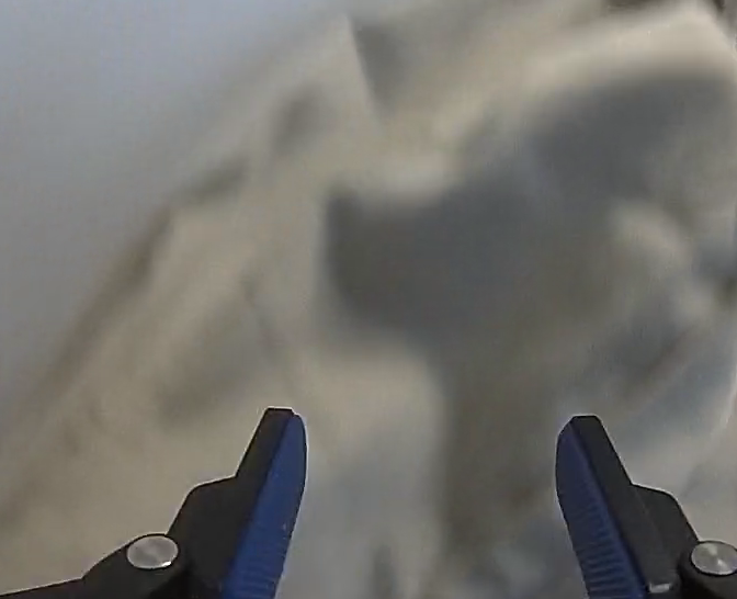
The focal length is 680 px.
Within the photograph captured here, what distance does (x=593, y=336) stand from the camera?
0.15 meters

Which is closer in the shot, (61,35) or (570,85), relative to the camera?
(570,85)

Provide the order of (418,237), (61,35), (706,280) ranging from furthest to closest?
1. (61,35)
2. (418,237)
3. (706,280)

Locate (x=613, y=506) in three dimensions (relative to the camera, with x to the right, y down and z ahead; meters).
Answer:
(0.035, 0.031, 0.090)

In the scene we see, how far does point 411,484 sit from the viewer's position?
18.6 centimetres

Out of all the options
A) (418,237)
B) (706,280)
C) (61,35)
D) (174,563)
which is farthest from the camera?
(61,35)

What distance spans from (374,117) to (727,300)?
0.13 metres

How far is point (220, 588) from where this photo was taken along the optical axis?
7.8 centimetres

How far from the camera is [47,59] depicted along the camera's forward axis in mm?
276

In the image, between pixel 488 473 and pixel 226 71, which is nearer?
pixel 488 473

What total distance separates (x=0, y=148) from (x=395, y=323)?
21.2 centimetres

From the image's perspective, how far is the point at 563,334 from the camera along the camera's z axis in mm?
161

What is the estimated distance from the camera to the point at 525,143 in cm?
16.7

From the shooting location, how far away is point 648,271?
0.490 ft

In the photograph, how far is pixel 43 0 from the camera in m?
0.26

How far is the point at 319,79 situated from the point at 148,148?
139 mm

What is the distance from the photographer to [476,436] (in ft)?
0.59

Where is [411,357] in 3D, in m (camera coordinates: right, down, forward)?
(0.012, 0.016, 0.191)

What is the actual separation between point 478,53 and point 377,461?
13.6 centimetres

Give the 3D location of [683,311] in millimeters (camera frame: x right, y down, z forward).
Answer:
(73, 4, 145)

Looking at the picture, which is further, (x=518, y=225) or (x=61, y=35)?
(x=61, y=35)

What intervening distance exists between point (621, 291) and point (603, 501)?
73 mm

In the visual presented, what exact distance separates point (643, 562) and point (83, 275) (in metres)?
0.32
